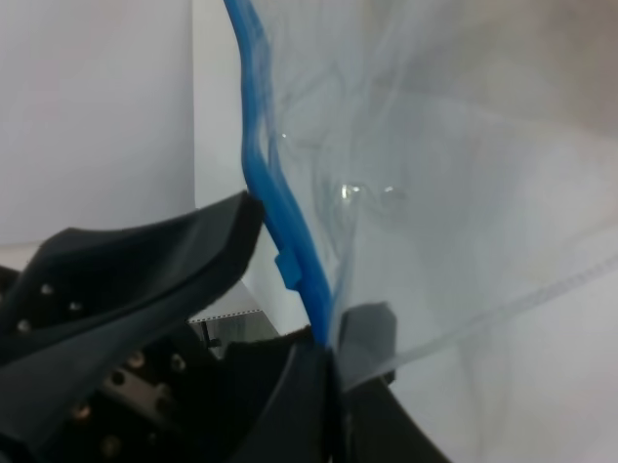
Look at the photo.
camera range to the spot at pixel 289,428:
8.5 cm
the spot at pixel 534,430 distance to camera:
27.7 cm
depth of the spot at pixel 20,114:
71.2 cm
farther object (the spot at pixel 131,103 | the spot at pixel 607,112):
the spot at pixel 131,103
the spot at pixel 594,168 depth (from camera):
22.7 cm
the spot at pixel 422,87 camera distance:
30.3 cm
